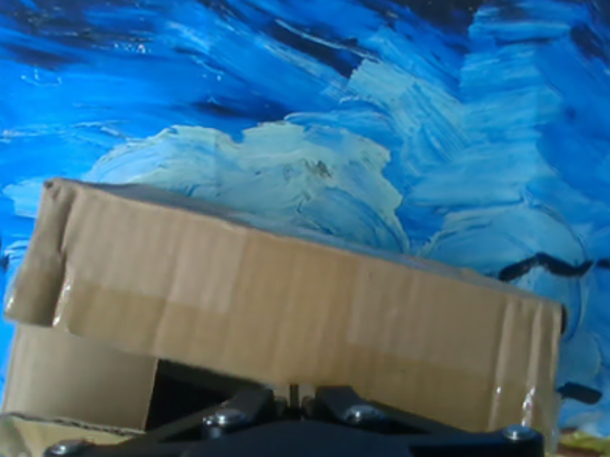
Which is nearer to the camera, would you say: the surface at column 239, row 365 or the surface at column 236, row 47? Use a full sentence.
The surface at column 239, row 365 and the surface at column 236, row 47 differ in depth, and the closer of them is the surface at column 239, row 365.
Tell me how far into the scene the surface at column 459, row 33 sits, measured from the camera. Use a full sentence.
From the lens, the surface at column 459, row 33 is about 41.0 cm away.
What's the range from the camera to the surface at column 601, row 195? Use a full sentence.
The surface at column 601, row 195 sits 41.4 cm from the camera.
